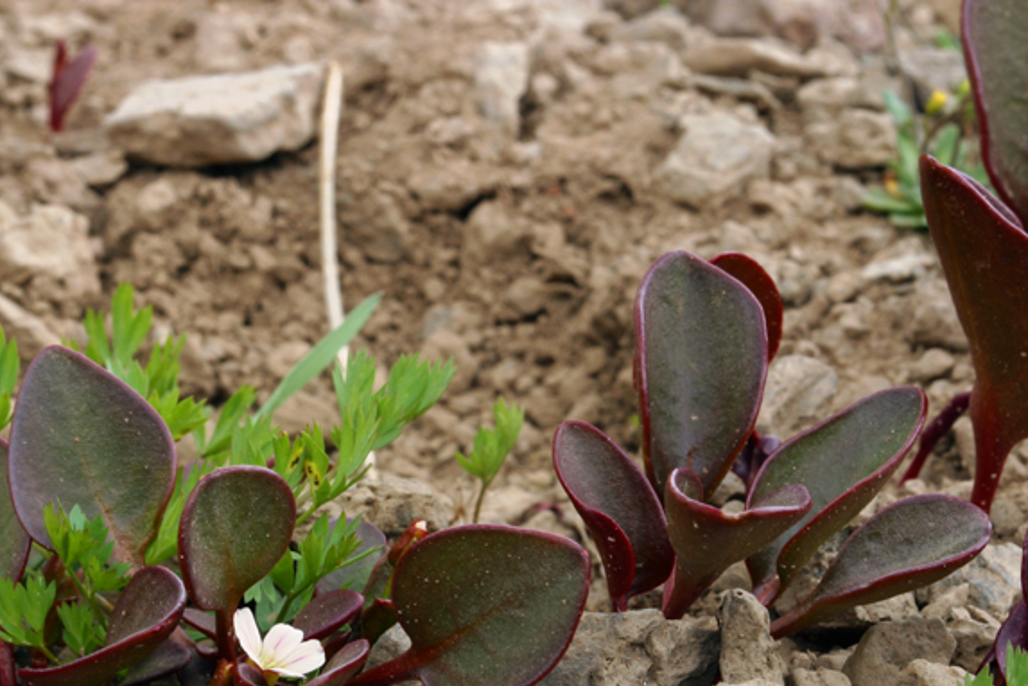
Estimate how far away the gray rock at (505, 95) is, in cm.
74.1
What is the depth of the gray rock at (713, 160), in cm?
68.2
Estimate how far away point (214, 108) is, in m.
0.715
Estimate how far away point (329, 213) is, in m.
0.703
